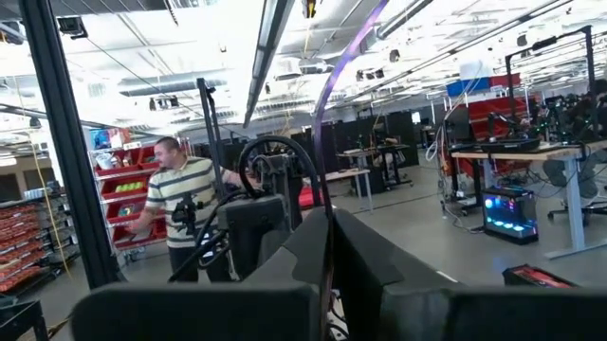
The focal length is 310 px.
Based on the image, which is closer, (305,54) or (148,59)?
(148,59)

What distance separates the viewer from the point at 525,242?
3.131m

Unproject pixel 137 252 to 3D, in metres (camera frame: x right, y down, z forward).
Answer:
(-2.656, 1.346, 4.960)

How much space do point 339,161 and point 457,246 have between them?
2.762 m

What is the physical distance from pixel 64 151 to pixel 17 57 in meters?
4.539

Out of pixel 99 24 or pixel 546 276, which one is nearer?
pixel 546 276

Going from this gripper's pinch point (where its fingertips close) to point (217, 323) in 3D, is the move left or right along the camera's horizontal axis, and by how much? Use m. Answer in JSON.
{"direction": "left", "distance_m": 0.020}

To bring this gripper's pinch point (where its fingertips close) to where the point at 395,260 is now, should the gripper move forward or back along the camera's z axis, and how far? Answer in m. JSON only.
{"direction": "back", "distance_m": 0.041}

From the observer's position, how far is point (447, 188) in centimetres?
481.6

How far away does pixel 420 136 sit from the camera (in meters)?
5.751

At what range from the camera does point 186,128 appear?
214.40 inches

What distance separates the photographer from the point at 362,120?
18.577ft

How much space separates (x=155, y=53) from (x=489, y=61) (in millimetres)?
5289

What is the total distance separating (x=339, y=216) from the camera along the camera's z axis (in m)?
0.097

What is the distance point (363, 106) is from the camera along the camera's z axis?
565.6cm

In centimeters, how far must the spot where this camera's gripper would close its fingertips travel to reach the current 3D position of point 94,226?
57.5

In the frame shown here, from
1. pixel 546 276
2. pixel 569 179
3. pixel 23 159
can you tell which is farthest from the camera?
pixel 23 159

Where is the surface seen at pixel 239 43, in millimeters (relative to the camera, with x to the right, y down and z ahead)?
(-933, -1902, 4637)

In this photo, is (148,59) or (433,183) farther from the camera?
(433,183)

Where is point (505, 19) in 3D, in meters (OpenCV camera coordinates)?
(3.222, -2.373, 4.841)

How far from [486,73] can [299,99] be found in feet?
10.023

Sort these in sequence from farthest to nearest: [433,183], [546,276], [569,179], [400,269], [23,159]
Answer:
[433,183] > [23,159] > [569,179] > [546,276] > [400,269]

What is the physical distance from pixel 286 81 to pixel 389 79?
180.4cm

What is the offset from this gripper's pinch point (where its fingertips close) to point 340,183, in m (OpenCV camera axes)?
(0.785, 0.271, 6.286)

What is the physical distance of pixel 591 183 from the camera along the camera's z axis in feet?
10.049

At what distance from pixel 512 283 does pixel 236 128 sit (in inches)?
181.76

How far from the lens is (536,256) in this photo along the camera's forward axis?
2.813 metres
